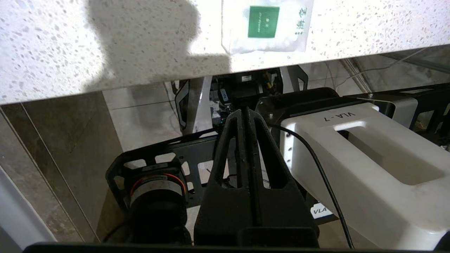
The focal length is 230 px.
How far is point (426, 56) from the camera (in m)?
0.835
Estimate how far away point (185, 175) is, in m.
0.406
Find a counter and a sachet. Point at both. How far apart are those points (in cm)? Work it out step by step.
Counter: pixel (52, 53), depth: about 21.0 cm
Sachet: pixel (267, 26), depth: about 22.9 cm
Gap in the image plane: about 20.5 cm
Depth gap = 22.9 - 21.0 = 1.9 cm
Total distance = sqrt(gap in the image plane^2 + depth gap^2) = sqrt(20.5^2 + 1.9^2) = 20.6 cm
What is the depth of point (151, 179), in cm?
36.2
